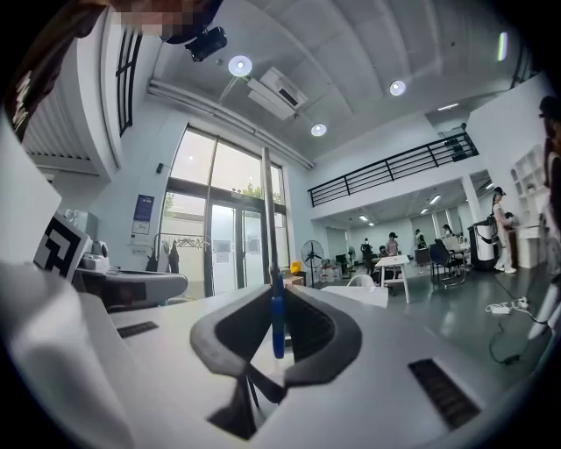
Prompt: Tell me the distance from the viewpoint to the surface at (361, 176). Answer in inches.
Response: Approx. 150.9 in.

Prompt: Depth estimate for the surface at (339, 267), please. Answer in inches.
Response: Approx. 178.5 in.

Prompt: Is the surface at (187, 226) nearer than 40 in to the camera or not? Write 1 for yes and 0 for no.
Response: 0

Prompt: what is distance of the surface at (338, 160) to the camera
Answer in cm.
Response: Approx. 444.9 cm.

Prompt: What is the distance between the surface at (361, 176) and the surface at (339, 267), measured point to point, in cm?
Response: Approx. 329.0 cm.

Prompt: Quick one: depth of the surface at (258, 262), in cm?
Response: Approx. 339.0 cm.

